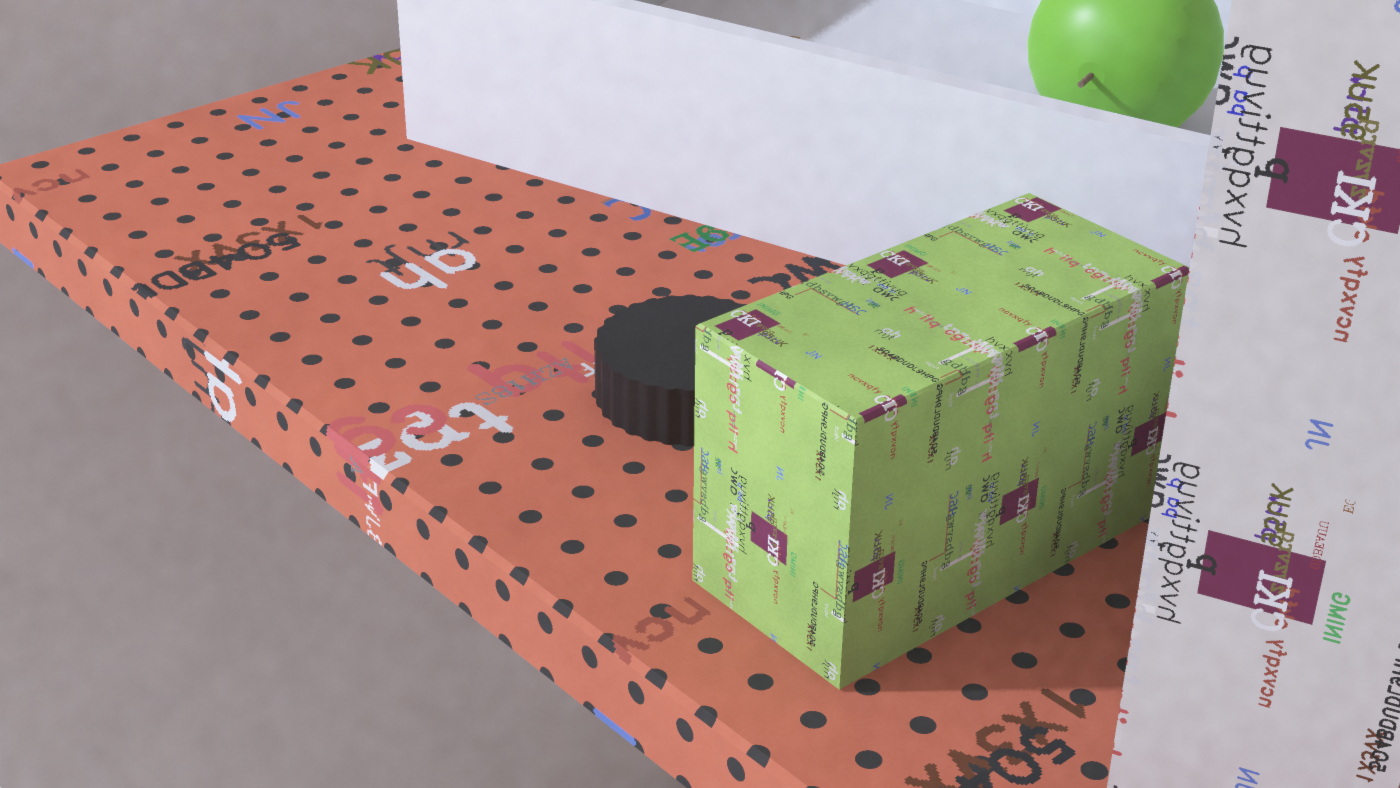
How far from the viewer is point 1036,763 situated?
480mm

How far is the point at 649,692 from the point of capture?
1.672 ft

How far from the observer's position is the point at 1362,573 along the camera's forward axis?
392 millimetres

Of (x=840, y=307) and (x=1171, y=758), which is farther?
(x=840, y=307)

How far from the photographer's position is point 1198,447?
395mm

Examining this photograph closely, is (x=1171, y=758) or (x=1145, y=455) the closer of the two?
(x=1171, y=758)

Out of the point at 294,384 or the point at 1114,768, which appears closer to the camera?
the point at 1114,768

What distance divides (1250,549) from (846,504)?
10.5 centimetres

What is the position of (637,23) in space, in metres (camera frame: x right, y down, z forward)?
(-0.022, -0.130, 0.698)

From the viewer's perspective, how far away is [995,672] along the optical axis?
0.509 metres

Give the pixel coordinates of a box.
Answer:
[929,429]

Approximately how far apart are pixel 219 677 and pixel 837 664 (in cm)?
66.6

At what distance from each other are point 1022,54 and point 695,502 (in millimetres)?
399

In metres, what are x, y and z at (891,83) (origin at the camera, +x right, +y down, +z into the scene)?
(0.063, -0.102, 0.654)

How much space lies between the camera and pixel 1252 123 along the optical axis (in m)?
0.358

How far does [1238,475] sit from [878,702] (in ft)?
0.447

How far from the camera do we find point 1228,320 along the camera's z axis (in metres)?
0.379

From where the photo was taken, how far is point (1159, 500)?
0.404m
